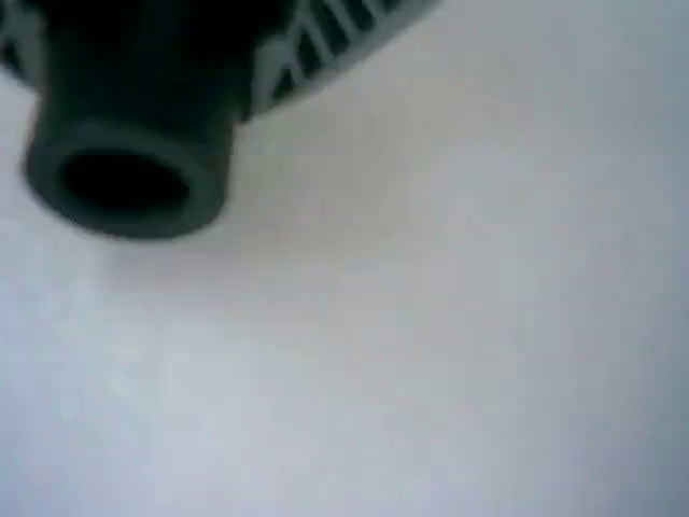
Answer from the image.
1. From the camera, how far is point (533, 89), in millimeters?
about 123 mm
